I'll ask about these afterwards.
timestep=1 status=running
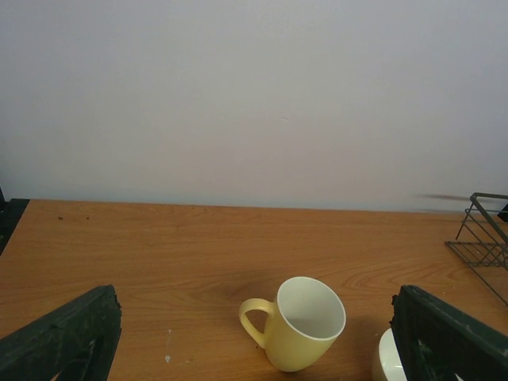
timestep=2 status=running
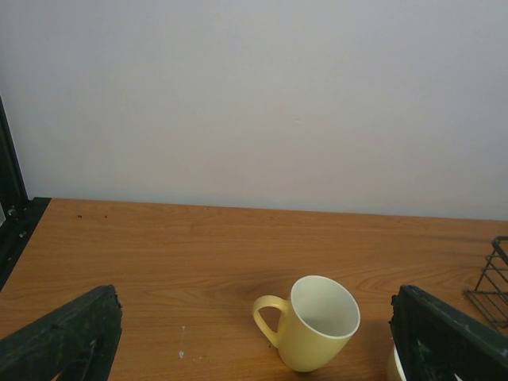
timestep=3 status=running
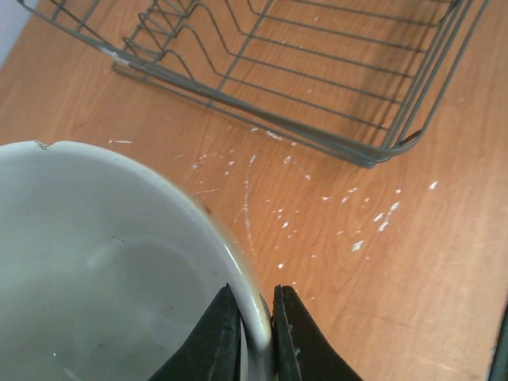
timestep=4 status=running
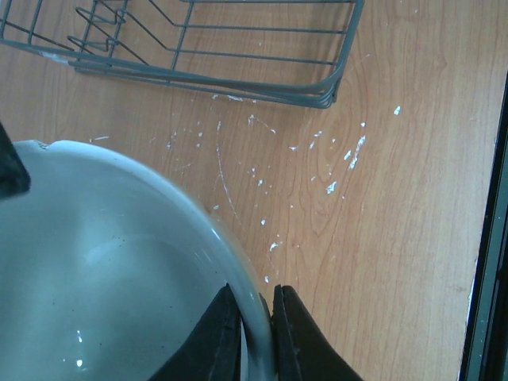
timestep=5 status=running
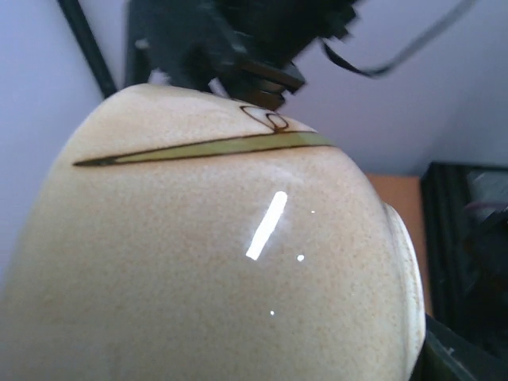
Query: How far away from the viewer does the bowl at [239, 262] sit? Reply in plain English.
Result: 57 millimeters.
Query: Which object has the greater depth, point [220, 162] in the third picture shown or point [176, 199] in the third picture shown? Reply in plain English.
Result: I'd go with point [220, 162] in the third picture shown.
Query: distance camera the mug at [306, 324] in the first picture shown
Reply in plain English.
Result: Approximately 390 millimeters.
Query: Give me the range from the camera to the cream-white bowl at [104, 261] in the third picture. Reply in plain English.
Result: The cream-white bowl at [104, 261] in the third picture sits about 128 millimeters away.
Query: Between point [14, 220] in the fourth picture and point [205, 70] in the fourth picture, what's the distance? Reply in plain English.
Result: It's about 290 millimeters.
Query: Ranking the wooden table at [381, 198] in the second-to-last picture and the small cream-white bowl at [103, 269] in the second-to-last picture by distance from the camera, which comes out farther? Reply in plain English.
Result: That would be the wooden table.
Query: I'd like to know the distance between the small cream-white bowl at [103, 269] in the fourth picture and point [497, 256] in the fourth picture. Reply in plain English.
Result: Looks like 286 millimeters.
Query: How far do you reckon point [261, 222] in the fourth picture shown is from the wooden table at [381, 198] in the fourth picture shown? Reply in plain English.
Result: 116 millimeters
